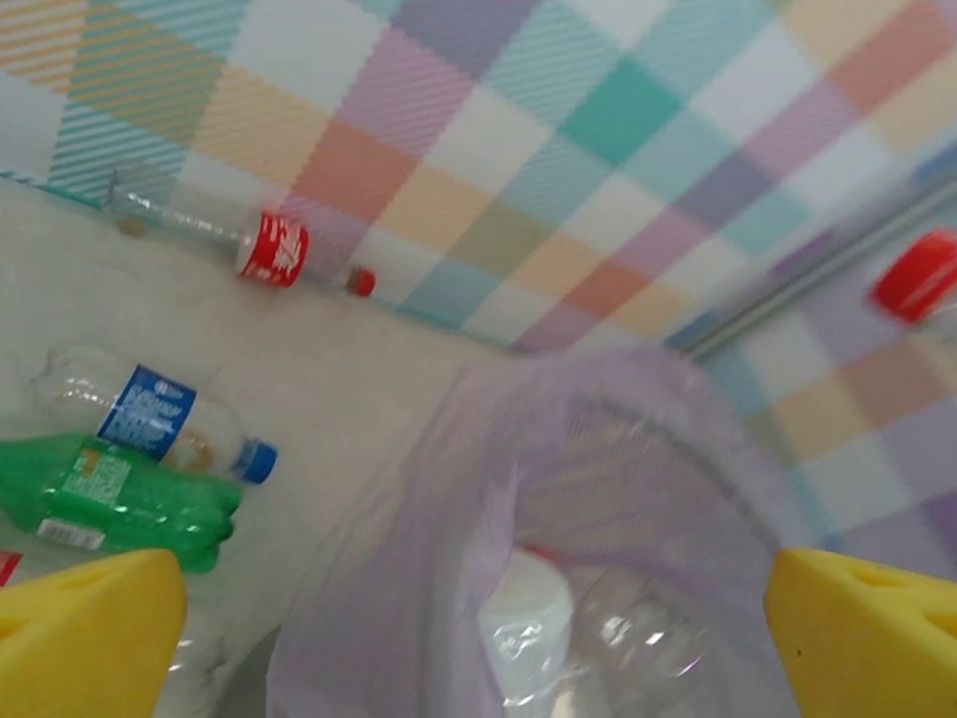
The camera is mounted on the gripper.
Are the fingers to the left of the green bottle at (120, 503)?
No.
is the blue-labelled bottle at (148, 412) left of your jaws?
Yes.
